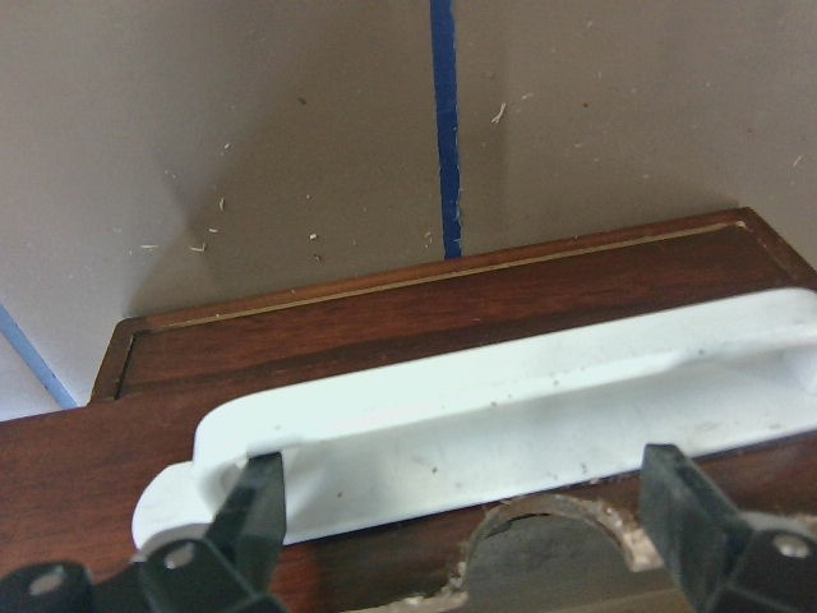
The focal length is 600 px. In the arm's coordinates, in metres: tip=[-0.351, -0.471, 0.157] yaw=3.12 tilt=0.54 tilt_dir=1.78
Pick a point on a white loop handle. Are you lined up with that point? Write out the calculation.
White loop handle: pixel (511, 422)
Going straight down, the gripper lands at: (456, 424)
Gap right in the picture ≈ 0.016 m
Gap up in the picture ≈ -0.005 m
Picture right, in the arm's axes = (cos(yaw), sin(yaw)) = (cos(3.12), sin(3.12)) = (-1.000, 0.022)
Picture up, in the arm's axes = (-sin(yaw), cos(yaw)) = (-0.022, -1.000)
Move = gap right × picture right + gap up × picture up = 0.016 × (-1.000, 0.022) + (-0.005) × (-0.022, -1.000) = (-0.016, 0.005) m
New position = tip + move = (-0.351, -0.471) + (-0.016, 0.005) = (-0.367, -0.466) m
Length of the move = √((-0.016)² + 0.005²) = 0.017 m
Lined up (within 0.02 m)? 0.017 < 0.02, so yes
